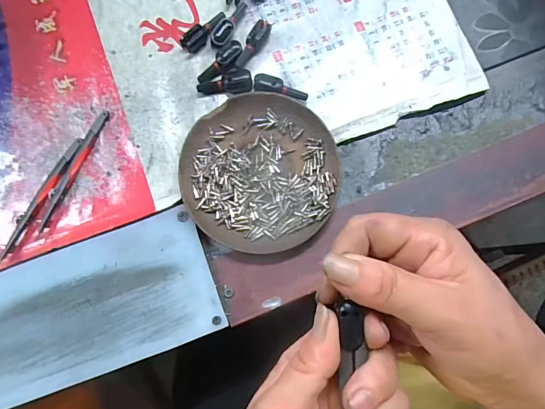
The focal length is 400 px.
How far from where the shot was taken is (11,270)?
295mm

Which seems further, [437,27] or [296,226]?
[437,27]

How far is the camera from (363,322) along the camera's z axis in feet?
0.63

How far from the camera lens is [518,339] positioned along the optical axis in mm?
179

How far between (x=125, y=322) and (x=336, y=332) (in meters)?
0.17

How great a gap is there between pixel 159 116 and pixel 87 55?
0.08 metres

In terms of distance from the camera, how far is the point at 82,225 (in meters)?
0.30

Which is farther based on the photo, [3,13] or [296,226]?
[3,13]

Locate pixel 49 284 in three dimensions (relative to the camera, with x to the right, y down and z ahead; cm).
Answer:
(-16.1, 5.8, 28.9)

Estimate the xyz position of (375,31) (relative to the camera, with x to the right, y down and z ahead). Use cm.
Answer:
(8.4, -14.1, 32.7)

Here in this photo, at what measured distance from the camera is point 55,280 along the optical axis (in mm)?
290

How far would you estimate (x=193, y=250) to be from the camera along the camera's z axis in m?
0.29

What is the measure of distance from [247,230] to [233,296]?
5.0 cm

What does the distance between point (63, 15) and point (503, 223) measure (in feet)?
3.27

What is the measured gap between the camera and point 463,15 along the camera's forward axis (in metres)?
0.33

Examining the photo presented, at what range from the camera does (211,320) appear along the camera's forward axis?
0.28m

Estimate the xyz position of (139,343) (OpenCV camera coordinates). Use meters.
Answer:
(-0.094, 0.098, 0.282)

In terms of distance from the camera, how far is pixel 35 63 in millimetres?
327

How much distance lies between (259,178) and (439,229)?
14.0cm

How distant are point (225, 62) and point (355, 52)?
105 millimetres
